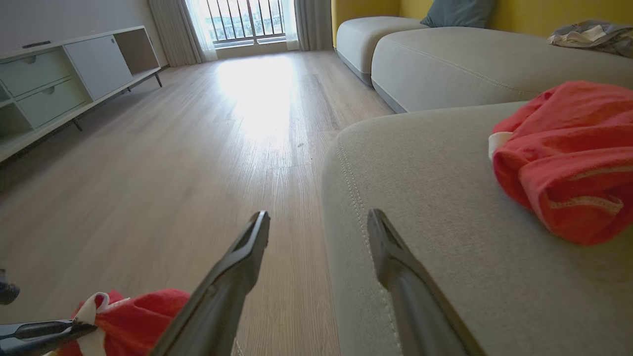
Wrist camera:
Q1. Find the distance between the spot at pixel (55, 71) and the camera. [metres] Format: JSON
A1. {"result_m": 1.15}

Q2. In terms of distance to the camera, which is greater: the spot at pixel (387, 109) or the spot at pixel (49, 232)? Format: JSON
A2. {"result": "spot at pixel (387, 109)"}

Q3. Is the gap between the camera and the spot at pixel (293, 79) smaller than 2.7 metres? Format: JSON
A3. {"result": true}

Q4. Say the depth of the spot at pixel (453, 22). [metres] Format: JSON
A4. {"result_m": 1.24}

